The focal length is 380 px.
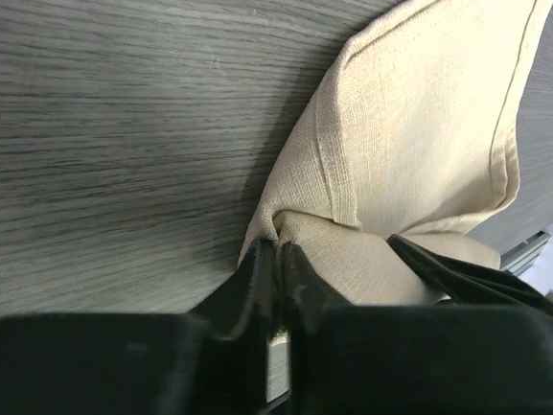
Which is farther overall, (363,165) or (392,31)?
(363,165)

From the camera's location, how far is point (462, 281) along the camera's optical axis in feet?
0.603

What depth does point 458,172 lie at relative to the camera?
9.81 inches

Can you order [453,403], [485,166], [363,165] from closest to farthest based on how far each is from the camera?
[453,403] < [363,165] < [485,166]

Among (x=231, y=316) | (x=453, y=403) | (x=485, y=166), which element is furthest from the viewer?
(x=485, y=166)

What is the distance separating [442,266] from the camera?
194mm

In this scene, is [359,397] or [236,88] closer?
[359,397]

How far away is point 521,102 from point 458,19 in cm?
14.4

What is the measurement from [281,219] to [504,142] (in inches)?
8.00

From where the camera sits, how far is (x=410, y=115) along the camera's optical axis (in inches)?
7.09

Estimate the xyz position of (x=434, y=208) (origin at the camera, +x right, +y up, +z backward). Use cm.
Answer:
(10.7, -0.1, -25.2)

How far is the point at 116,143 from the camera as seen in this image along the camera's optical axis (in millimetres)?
100

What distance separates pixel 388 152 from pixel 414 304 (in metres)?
0.076

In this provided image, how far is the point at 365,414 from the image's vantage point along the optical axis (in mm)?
29

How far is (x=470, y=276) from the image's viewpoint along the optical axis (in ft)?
0.671

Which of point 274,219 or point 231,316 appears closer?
point 231,316

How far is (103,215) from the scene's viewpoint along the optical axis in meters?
0.108

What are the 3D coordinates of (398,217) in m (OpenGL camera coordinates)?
(0.073, -0.006, -0.223)

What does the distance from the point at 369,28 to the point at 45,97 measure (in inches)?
4.24

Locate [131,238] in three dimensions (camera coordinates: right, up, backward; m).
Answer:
(-0.045, -0.010, -0.118)

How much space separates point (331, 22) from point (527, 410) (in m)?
0.124

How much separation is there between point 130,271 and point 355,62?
109 mm

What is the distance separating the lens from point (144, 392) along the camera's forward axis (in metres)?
0.030
